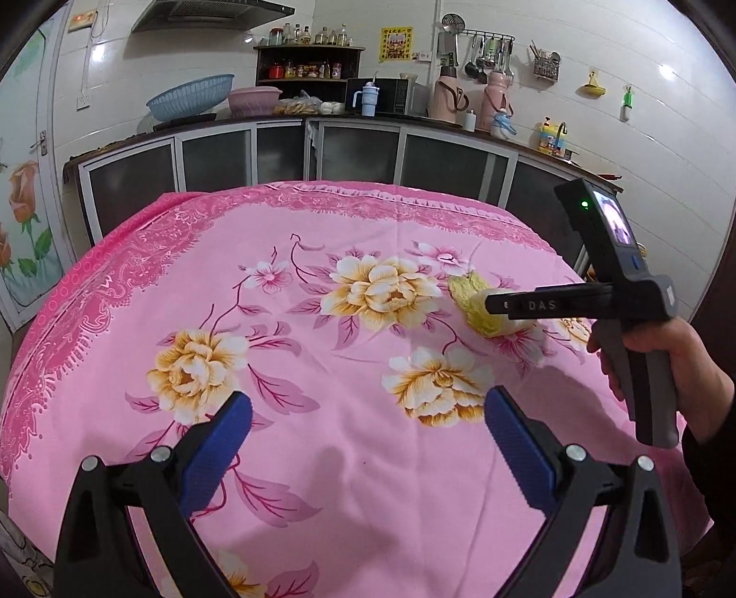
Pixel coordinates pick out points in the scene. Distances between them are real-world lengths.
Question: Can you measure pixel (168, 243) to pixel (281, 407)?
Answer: 12.9 inches

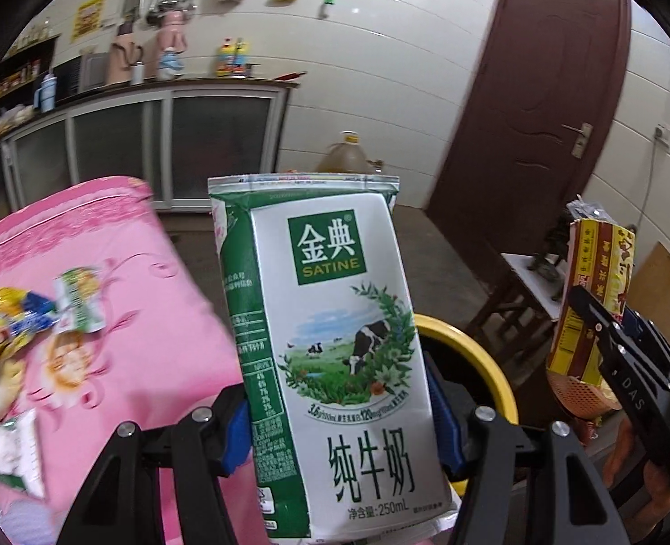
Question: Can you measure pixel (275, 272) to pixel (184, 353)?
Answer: 6.9 inches

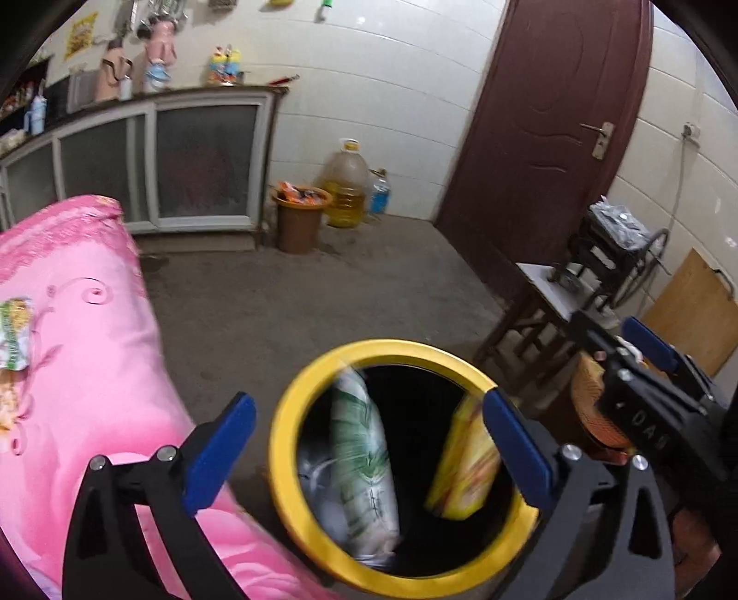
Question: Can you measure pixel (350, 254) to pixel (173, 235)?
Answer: 34.2 inches

